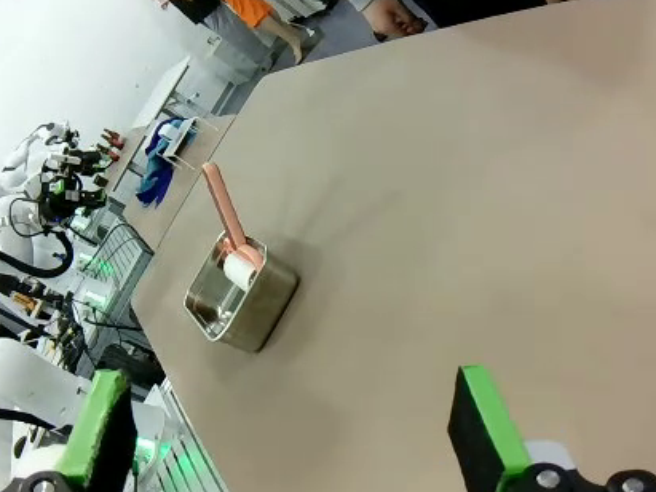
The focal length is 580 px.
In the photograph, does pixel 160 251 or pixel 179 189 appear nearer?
pixel 160 251

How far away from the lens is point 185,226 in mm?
1149

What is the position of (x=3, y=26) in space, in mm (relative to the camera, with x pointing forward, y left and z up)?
(3761, 2495, 1687)

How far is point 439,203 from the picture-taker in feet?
1.752

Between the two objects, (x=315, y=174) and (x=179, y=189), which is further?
(x=179, y=189)

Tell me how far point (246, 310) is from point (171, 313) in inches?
15.03

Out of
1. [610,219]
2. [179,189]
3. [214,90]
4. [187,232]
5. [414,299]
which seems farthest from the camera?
[214,90]

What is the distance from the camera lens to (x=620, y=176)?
1.236ft

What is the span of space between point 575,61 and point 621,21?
0.058 metres

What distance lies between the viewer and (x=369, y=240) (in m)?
0.597

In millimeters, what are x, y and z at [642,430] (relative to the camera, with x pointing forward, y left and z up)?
(280, -176, -103)

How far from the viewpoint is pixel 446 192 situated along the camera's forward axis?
53.4 centimetres

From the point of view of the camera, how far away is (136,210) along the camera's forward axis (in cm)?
276.4

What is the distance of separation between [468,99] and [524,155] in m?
0.130

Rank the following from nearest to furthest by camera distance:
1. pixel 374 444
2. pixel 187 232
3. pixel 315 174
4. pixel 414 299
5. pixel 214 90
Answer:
pixel 374 444
pixel 414 299
pixel 315 174
pixel 187 232
pixel 214 90

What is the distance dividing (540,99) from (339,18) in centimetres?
382.2

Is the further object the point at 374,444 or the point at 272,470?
the point at 272,470

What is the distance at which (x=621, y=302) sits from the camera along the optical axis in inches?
13.07

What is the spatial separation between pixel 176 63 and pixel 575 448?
4.657 metres

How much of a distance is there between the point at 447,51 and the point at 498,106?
0.164 m

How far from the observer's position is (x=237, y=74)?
4648 mm

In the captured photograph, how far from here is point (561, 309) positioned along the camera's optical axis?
0.369 metres

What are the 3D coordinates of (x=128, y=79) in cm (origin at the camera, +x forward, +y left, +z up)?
(430.3, 158.7, 132.7)
